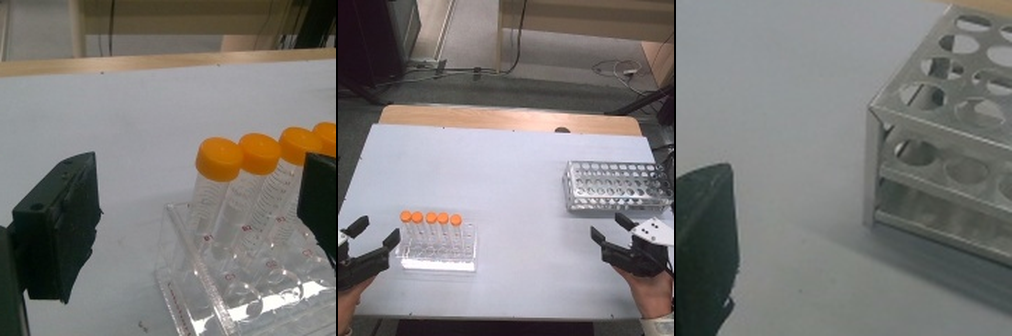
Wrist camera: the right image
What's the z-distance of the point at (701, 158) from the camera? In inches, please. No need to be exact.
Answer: 11 in
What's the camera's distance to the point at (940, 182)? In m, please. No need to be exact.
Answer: 0.20 m
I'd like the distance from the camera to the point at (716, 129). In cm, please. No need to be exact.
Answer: 29 cm
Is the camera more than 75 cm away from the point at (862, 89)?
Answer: Nope
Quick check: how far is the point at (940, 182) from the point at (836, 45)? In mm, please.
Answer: 202 mm
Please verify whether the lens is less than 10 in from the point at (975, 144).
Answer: Yep
